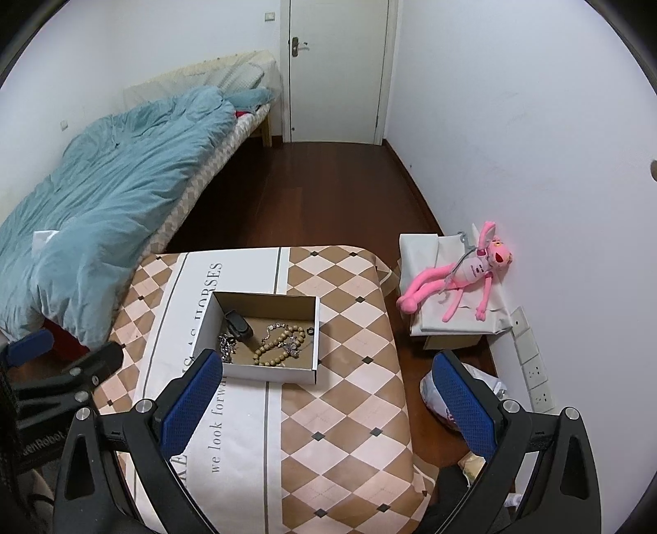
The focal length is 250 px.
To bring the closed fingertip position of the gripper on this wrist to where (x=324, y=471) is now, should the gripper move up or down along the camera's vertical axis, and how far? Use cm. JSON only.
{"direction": "down", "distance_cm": 22.7}

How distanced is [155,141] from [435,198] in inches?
57.29

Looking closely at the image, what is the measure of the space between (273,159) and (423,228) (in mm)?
1291

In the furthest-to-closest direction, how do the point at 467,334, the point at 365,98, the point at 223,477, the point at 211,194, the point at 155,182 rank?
the point at 365,98 > the point at 211,194 > the point at 467,334 > the point at 155,182 > the point at 223,477

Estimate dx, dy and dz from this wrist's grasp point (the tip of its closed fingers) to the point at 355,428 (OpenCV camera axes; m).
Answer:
(0.040, 0.177, 0.190)

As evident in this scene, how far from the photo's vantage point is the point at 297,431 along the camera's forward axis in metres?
0.314

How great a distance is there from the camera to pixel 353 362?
38.8 cm

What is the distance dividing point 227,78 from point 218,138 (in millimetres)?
1171

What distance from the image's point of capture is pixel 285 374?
0.323 metres

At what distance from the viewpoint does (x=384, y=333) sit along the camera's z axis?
42.2cm

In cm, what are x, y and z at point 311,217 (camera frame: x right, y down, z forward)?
(-8.5, -33.8, 135.1)

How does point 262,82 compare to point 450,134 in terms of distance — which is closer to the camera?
point 450,134

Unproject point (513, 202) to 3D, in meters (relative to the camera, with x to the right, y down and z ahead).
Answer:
(0.604, -0.250, 0.630)

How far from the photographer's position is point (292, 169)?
172.5 centimetres

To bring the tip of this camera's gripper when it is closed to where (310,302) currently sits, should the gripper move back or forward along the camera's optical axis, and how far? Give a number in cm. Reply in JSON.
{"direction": "forward", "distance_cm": 26.5}

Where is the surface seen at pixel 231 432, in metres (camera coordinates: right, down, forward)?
(-0.139, 0.224, 0.304)

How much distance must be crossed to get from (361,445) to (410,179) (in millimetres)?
1655

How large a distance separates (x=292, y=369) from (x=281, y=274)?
234mm

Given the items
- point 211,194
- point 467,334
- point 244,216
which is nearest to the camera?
point 467,334

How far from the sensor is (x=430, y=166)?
1254mm

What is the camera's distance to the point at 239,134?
3.760ft

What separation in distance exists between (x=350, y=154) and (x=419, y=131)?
739 millimetres

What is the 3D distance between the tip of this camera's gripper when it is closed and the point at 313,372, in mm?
204

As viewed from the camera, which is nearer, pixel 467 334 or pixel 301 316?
pixel 301 316

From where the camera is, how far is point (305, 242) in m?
1.224

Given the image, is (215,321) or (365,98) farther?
(365,98)

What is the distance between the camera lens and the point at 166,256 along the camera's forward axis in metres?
0.522
